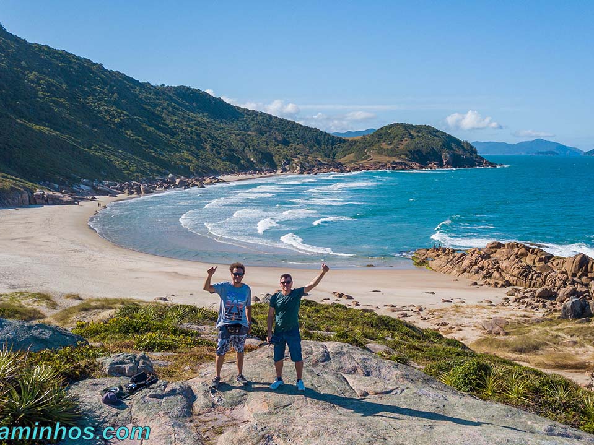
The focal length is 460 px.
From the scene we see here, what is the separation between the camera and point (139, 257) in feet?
101

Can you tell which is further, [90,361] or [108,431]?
[90,361]

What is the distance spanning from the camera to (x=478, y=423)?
243 inches

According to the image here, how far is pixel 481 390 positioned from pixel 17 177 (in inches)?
2467

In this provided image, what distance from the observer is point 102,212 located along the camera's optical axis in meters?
50.2

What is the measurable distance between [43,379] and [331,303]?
17.1m

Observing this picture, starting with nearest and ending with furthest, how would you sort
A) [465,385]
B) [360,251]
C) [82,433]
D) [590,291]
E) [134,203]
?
[82,433]
[465,385]
[590,291]
[360,251]
[134,203]

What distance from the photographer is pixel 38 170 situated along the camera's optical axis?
62.5 m

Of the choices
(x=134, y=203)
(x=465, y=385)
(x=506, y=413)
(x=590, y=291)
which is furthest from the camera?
(x=134, y=203)

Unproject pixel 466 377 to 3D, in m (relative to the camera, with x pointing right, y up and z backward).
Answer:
(3.01, -2.76, -8.45)

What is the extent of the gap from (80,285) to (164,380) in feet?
55.3

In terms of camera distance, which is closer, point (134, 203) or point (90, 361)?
point (90, 361)

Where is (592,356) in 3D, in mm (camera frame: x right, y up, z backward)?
(9875, -4512, -16179)

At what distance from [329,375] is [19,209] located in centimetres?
4752

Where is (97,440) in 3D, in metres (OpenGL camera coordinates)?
(-2.31, -2.54, -5.22)

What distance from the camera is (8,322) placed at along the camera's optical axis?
8423mm

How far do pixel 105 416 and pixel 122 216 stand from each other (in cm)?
4549

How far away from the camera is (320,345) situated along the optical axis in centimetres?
897

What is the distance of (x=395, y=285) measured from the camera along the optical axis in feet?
89.8

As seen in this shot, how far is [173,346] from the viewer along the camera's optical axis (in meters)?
9.35

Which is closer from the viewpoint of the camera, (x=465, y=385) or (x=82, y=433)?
(x=82, y=433)

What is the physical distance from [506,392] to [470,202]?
64.3 meters

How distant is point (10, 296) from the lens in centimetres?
1681
